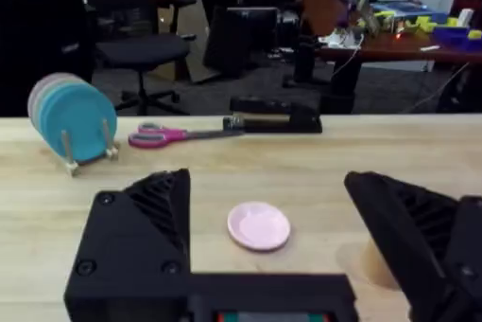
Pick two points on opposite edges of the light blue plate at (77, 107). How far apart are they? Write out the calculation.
Physical size ≈ 12.0 cm
Endpoints: (50, 93), (105, 148)
Size in pixels = √((105 - 50)² + (148 - 93)²) = 78 px
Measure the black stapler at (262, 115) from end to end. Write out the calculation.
Physical size ≈ 16.2 cm
Endpoints: (232, 115), (318, 115)
Size in pixels = 318 - 232 = 86 px
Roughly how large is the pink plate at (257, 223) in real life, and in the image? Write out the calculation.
Physical size ≈ 7.8 cm
Endpoints: (228, 226), (289, 226)
Size in pixels = 289 - 228 = 61 px
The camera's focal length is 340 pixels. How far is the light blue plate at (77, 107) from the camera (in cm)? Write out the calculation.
Distance = focal length × physical size / size in pixels = 340 × 12.0 / 78 = 52.3 cm
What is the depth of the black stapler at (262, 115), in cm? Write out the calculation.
Distance = focal length × physical size / size in pixels = 340 × 16.2 / 86 = 64.0 cm
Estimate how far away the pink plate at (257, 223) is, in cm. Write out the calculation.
Distance = focal length × physical size / size in pixels = 340 × 7.8 / 61 = 43.5 cm
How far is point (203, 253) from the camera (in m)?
0.42
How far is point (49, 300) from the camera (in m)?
0.37
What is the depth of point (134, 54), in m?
2.01
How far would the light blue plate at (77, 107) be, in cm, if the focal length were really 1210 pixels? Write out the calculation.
Distance = focal length × physical size / size in pixels = 1210 × 12.0 / 78 = 186.2 cm
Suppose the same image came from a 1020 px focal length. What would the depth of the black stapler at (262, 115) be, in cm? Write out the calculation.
Distance = focal length × physical size / size in pixels = 1020 × 16.2 / 86 = 192.1 cm
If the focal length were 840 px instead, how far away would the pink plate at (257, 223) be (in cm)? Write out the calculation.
Distance = focal length × physical size / size in pixels = 840 × 7.8 / 61 = 107.4 cm
